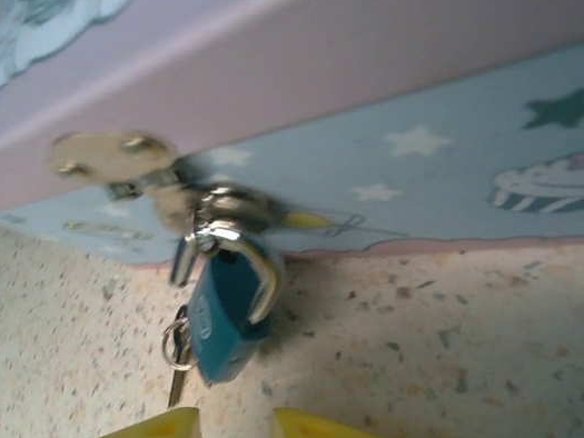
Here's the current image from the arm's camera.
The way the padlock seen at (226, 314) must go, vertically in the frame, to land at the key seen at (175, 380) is down.
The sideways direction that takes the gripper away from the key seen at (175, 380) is right.
